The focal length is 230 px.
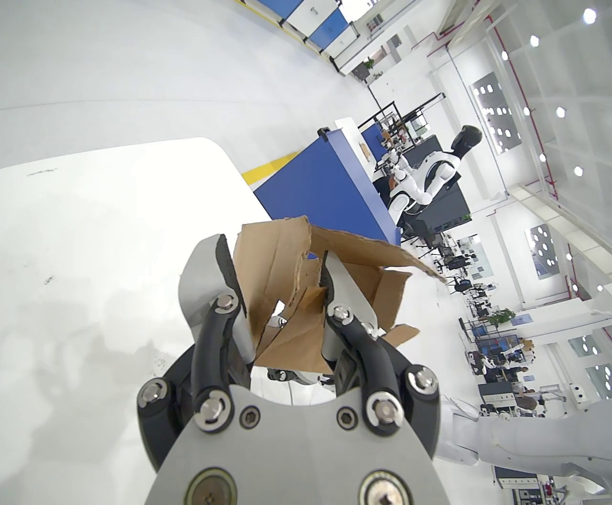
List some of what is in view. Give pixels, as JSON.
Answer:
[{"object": "carton", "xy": [363, 254]}]

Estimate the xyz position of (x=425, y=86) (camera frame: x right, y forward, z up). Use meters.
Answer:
(3.557, 6.090, 4.812)

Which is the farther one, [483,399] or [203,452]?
[483,399]

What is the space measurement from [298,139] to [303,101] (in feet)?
3.862

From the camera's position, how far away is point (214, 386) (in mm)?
66

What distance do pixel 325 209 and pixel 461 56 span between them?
321.12 inches

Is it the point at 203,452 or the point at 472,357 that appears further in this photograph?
the point at 472,357

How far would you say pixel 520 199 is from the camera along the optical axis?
593.4 cm

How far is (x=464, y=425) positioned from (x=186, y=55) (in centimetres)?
261.9

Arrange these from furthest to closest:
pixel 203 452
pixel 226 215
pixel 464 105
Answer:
pixel 464 105
pixel 226 215
pixel 203 452

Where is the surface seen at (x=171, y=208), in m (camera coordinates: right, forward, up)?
(-0.223, 0.399, 0.088)

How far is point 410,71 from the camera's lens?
610.6cm

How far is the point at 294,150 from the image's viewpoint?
8.379ft

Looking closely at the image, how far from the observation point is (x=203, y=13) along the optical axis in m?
2.151

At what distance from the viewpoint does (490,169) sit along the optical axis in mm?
6060

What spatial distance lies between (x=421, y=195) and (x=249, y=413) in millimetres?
2232

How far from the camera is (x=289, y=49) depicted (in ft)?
12.783

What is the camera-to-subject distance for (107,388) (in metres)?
0.251
